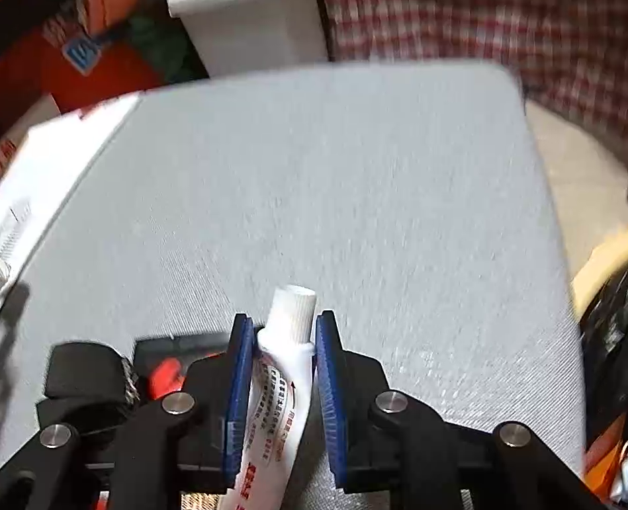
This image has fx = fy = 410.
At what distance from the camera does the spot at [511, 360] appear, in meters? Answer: It's 0.157m away.
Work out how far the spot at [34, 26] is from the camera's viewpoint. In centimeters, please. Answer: Around 31.7cm.
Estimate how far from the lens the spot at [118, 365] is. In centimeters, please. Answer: The spot at [118, 365] sits about 15.6cm away.
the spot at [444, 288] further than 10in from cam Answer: No.
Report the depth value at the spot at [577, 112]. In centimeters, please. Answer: The camera is 59.5cm from the spot at [577, 112].
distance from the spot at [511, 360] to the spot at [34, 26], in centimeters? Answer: Roughly 51.7cm in a straight line.
